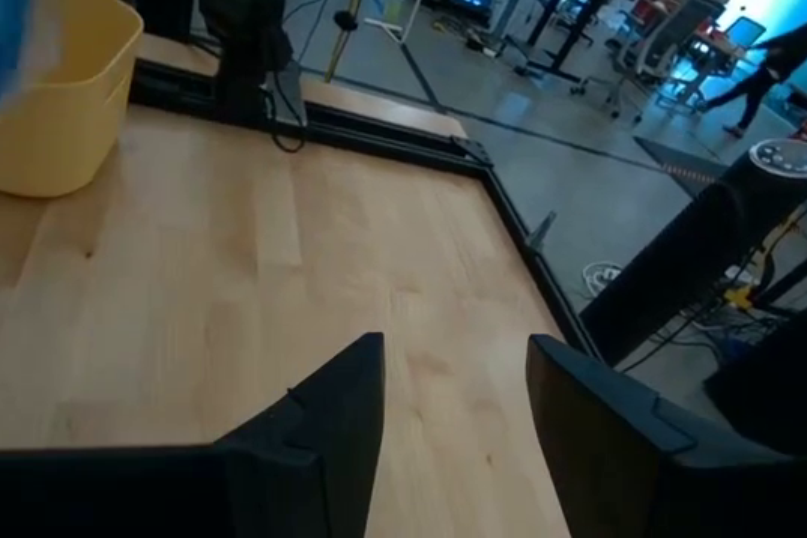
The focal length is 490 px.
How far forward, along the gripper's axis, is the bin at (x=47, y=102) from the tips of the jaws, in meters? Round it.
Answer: Ignoring sideways offset, the bin at (x=47, y=102) is ahead of the fingertips along the approach axis by 0.26 m.
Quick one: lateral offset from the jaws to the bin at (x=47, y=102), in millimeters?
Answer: The lateral move that lines the hand up with the bin at (x=47, y=102) is 266 mm to the left.
